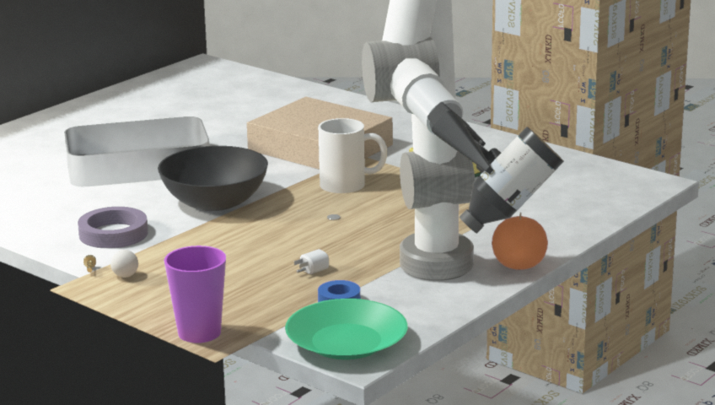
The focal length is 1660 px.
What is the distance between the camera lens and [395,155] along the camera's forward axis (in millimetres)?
2800

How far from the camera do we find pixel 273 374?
13.297 ft

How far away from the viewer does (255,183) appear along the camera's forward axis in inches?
100.91

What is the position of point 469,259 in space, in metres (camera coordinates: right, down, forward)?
(0.159, 0.081, 2.361)

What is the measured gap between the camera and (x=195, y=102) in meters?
3.06

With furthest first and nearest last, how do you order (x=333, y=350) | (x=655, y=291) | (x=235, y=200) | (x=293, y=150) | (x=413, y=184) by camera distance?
(x=655, y=291) → (x=293, y=150) → (x=235, y=200) → (x=413, y=184) → (x=333, y=350)

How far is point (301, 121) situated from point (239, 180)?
205mm

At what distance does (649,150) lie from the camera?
12.806 ft

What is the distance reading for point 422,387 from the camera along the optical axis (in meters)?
3.98

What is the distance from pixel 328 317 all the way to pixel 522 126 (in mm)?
1657

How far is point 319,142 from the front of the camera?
2648 millimetres

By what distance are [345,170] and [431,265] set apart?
352 mm

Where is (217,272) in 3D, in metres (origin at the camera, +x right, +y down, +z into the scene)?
(-0.182, 0.091, 2.151)

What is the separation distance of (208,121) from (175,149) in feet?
0.91

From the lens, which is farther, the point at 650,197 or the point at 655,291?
the point at 655,291

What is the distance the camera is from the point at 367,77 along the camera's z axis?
7.333 ft

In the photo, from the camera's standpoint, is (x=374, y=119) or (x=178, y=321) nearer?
(x=178, y=321)
